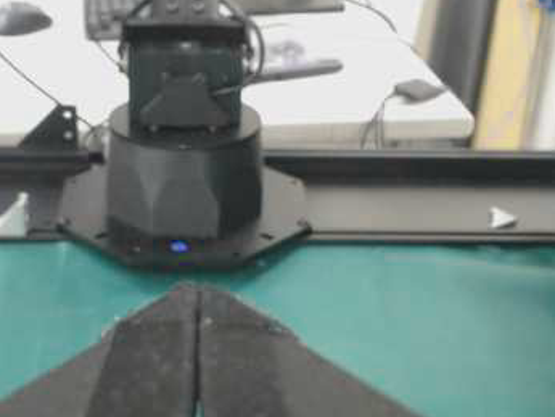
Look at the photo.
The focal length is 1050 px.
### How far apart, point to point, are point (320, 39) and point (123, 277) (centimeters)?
73.9 cm

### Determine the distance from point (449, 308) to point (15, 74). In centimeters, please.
68.1 cm

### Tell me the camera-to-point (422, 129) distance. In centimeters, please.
119.9 cm

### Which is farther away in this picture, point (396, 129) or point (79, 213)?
point (396, 129)

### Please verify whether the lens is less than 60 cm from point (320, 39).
no

